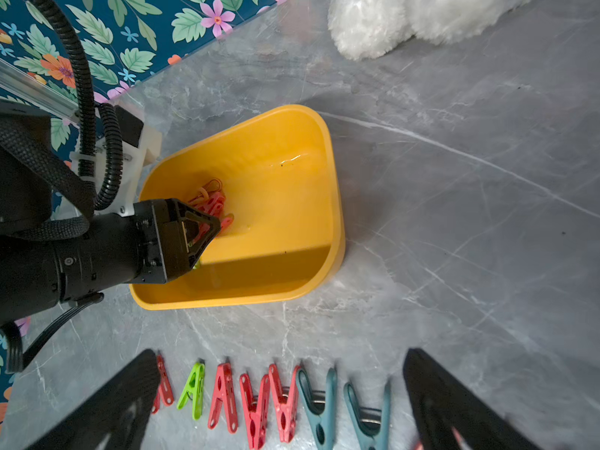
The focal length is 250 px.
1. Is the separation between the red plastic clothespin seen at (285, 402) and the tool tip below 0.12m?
No
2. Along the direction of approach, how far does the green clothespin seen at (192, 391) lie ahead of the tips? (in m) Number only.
0.104
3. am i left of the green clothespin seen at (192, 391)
No
